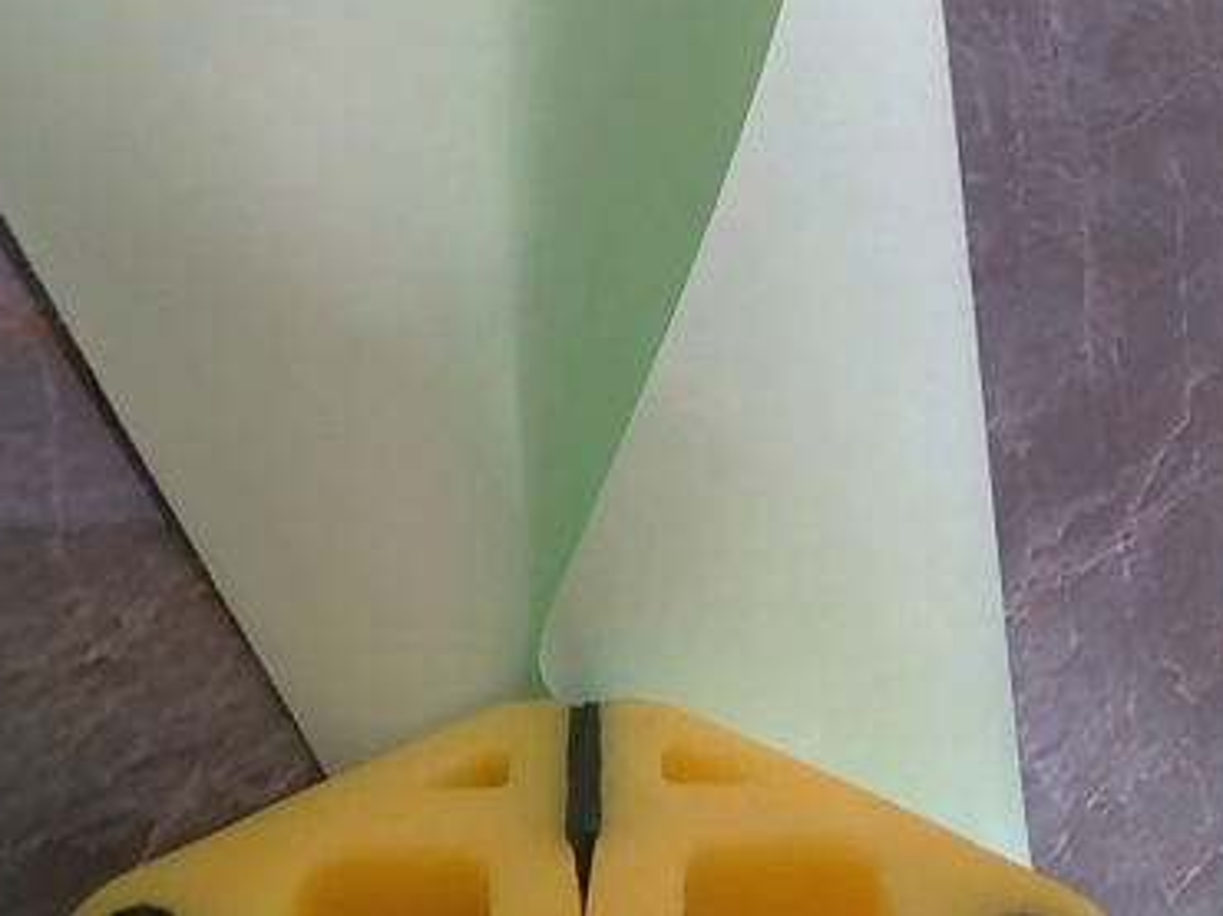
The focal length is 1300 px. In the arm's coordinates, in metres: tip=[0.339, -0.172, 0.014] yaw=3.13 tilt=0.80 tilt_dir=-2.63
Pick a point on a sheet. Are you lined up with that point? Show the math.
Sheet: pixel (385, 153)
Spot straight below the gripper: (545, 750)
Gap right in the image ≈ -0.015 m
Gap up in the image ≈ 0.045 m
Image right, in the arm's axes = (cos(yaw), sin(yaw)) = (cos(3.13), sin(3.13)) = (-1.000, 0.012)
Image up, in the arm's axes = (-sin(yaw), cos(yaw)) = (-0.012, -1.000)
Move = gap right · image right + gap up · image up = -0.015 · (-1.000, 0.012) + 0.045 · (-0.012, -1.000) = (0.014, -0.045) m
New position = tip + move = (0.339, -0.172) + (0.014, -0.045) = (0.353, -0.217) m
Distance to move = √(0.014² + (-0.045)²) = 0.047 m
Lined up (within 0.02 m)? 0.047 ≥ 0.02, so no
